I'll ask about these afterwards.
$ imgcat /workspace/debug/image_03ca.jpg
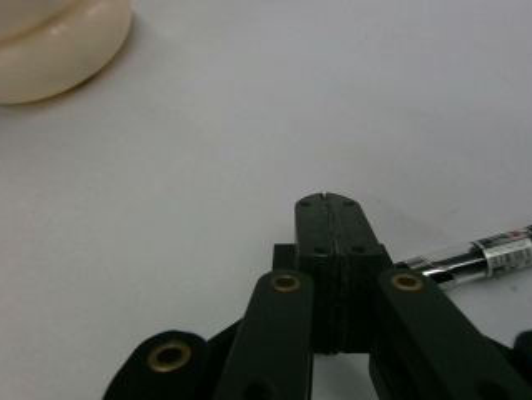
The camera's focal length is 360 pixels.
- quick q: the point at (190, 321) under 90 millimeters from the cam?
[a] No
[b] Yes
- a
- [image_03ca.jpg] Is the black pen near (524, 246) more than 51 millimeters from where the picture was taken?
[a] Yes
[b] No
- a
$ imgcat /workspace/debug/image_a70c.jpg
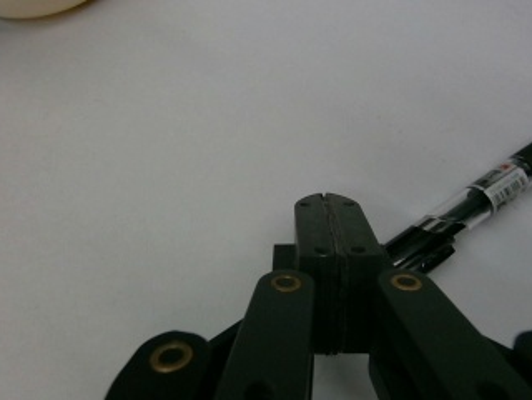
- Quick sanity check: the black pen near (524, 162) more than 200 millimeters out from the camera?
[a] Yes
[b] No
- b
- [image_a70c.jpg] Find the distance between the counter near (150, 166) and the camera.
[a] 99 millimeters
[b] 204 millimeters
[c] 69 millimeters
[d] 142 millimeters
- d
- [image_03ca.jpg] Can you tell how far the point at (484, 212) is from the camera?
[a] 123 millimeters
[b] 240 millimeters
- a
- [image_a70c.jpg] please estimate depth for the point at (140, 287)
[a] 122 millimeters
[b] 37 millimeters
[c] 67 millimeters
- a
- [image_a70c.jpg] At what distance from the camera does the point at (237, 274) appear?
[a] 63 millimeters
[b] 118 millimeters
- b
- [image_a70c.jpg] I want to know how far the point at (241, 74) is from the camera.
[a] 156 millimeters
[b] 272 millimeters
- a
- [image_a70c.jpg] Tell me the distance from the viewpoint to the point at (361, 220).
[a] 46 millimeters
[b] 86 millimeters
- b
